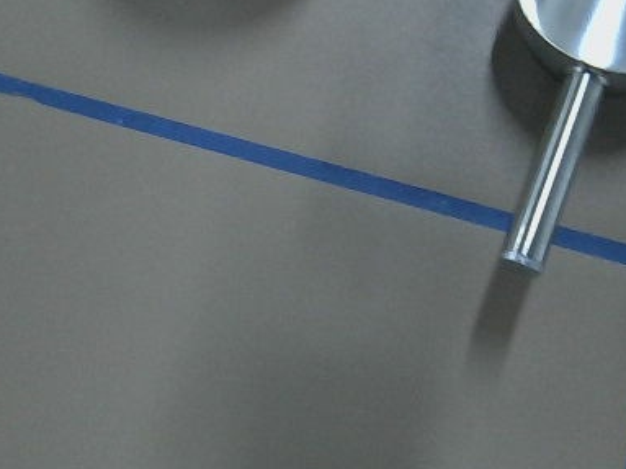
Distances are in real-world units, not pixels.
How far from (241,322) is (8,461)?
12.8 cm

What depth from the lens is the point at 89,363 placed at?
0.382 m

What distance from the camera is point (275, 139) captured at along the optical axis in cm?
38.7

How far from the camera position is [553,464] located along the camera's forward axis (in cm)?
34.6

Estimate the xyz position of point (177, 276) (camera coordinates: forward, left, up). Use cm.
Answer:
(38.3, 6.7, -2.1)

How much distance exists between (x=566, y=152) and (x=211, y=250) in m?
0.178

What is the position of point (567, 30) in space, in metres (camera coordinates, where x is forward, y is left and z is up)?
(0.328, -0.114, 0.092)

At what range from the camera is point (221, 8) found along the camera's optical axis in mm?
401

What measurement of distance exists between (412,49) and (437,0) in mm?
30

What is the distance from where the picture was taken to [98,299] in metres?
0.387

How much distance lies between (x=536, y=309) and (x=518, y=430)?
0.189ft

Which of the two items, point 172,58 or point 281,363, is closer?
point 281,363

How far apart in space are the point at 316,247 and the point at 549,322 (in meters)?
0.120

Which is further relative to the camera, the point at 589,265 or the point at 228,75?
the point at 228,75

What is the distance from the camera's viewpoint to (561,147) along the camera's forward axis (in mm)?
316

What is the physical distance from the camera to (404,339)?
36.4 cm

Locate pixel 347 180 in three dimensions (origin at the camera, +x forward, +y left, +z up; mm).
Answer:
(379, -17, 27)

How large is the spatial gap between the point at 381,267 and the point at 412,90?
92mm

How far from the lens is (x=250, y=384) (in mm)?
370

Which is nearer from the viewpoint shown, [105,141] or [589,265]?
[589,265]

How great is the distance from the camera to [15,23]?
0.414 m
